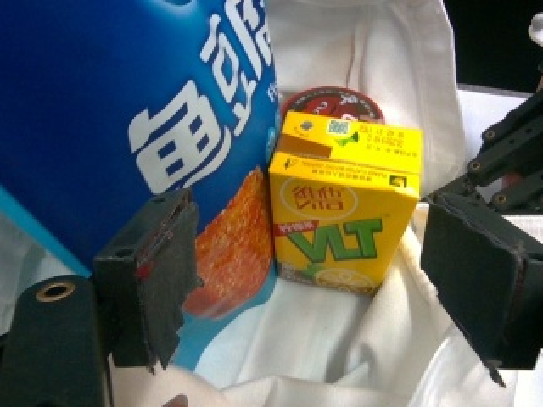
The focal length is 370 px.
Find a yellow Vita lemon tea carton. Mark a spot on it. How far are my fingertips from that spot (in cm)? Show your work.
Where the fingertips would meet: pixel (309, 210), depth ≈ 11.2 cm
Yellow Vita lemon tea carton: pixel (345, 167), depth ≈ 15.6 cm
Ahead = object depth - fingertip depth = 15.6 - 11.2 = 4.4 cm
Right of the fingertips ≈ 1.9 cm
Down from the fingertips ≈ -1.8 cm
Straight-line distance = √(ahead² + right² + down²) = √(4.4² + 1.9² + (-1.8)²) = 5.1 cm
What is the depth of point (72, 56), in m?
0.078
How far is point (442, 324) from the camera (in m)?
0.175
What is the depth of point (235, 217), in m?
0.158
